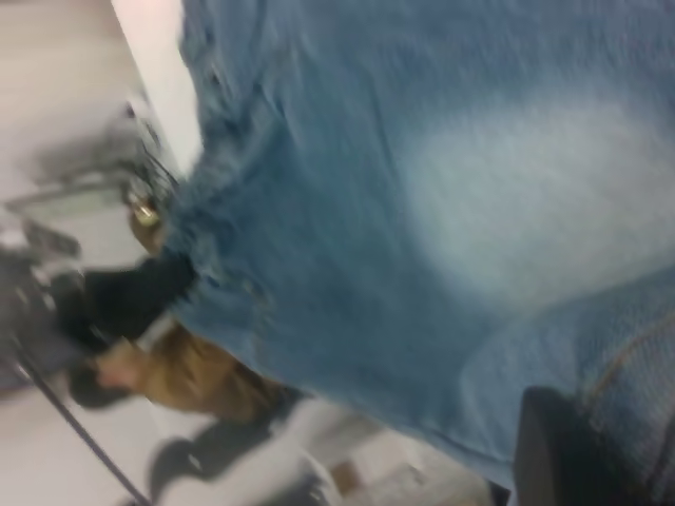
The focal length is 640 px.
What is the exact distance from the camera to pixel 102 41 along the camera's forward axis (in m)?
0.902
